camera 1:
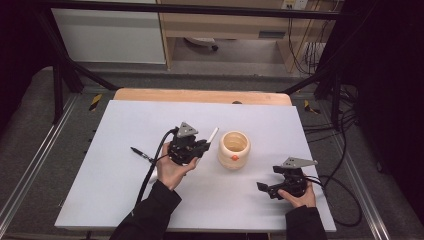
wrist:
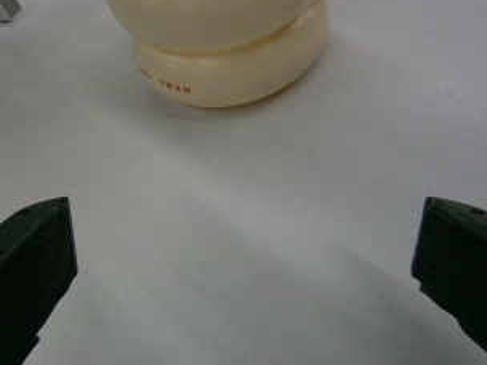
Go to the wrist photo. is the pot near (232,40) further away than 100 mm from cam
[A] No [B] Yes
[B]
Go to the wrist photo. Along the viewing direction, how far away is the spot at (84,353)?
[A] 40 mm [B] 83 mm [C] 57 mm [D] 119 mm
[D]
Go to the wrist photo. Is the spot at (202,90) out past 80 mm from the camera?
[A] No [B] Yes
[B]
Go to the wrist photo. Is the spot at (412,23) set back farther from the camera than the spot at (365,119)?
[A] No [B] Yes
[B]
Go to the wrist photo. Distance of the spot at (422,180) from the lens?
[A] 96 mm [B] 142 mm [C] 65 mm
[B]
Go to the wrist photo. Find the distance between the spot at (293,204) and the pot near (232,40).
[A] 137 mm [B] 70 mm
[B]
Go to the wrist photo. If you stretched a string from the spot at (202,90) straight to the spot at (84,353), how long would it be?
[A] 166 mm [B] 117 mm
[B]
